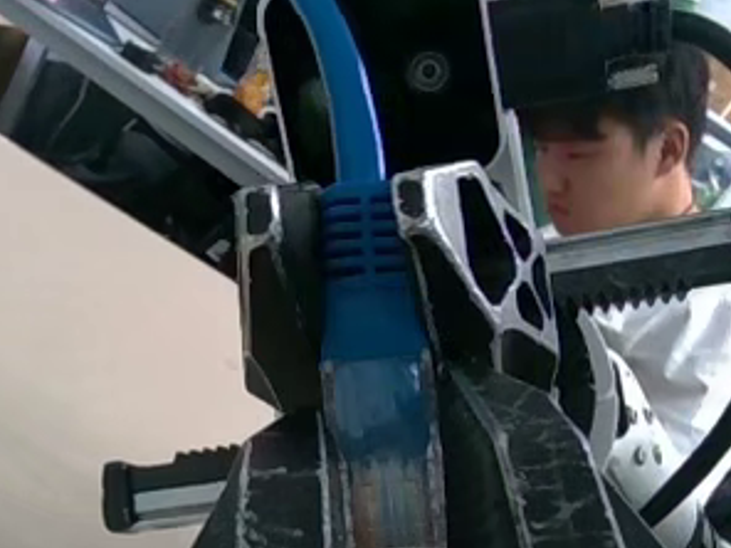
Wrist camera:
* **camera proximity the surface at (379,307) vs the person near (655,149):** the surface at (379,307)
* **foreground pick, the surface at (522,448) vs the surface at (618,280):** the surface at (522,448)
* **less depth (the surface at (626,262) vs the surface at (277,440)):** the surface at (277,440)
* **the surface at (112,60) z-depth:** 122.3 cm
